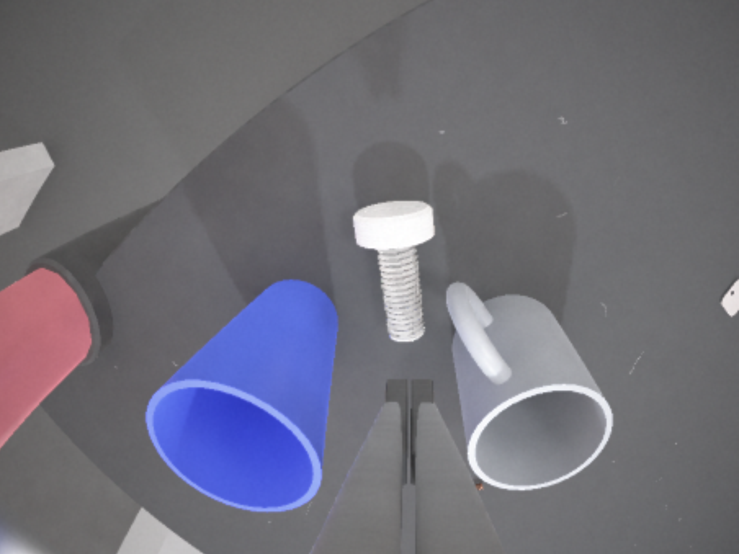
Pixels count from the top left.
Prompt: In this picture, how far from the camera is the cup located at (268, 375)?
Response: 0.139 m.

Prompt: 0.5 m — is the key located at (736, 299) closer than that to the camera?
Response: Yes.

